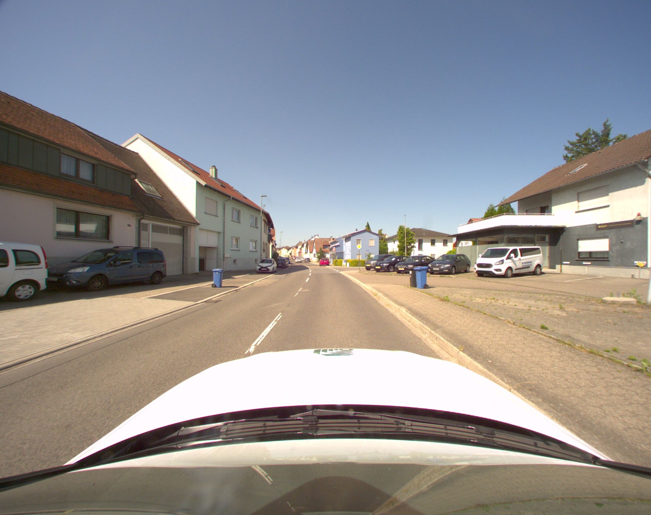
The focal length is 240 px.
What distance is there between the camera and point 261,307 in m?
7.59

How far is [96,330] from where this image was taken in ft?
17.1

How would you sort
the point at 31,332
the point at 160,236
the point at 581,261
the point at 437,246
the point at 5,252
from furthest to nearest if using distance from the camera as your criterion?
the point at 437,246 > the point at 581,261 > the point at 160,236 > the point at 5,252 > the point at 31,332

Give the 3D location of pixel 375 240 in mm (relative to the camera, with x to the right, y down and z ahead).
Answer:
(8499, -2918, 46047)

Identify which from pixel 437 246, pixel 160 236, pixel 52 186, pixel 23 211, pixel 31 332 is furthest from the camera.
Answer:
pixel 437 246

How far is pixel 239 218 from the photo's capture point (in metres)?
25.7

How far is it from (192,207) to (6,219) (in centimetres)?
1025

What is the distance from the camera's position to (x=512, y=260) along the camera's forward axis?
50.3ft

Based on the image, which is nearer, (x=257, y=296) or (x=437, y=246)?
(x=257, y=296)

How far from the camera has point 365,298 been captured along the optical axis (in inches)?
356

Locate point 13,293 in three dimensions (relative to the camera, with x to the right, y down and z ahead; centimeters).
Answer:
(-953, 111, 733)

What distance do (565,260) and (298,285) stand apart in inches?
788

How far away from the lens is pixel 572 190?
1779cm

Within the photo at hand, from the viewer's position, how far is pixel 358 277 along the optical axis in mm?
17557

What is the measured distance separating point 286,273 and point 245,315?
17.6 metres

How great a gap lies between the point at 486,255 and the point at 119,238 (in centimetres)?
2198

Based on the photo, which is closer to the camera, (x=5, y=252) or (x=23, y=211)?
(x=5, y=252)

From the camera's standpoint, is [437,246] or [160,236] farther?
[437,246]

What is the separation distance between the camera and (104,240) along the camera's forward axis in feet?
40.3

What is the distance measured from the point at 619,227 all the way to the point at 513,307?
52.3 feet

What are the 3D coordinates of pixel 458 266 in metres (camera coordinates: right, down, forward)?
(9.53, 0.80, 18.02)

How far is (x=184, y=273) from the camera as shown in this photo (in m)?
18.0

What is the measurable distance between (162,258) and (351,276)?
11850 millimetres
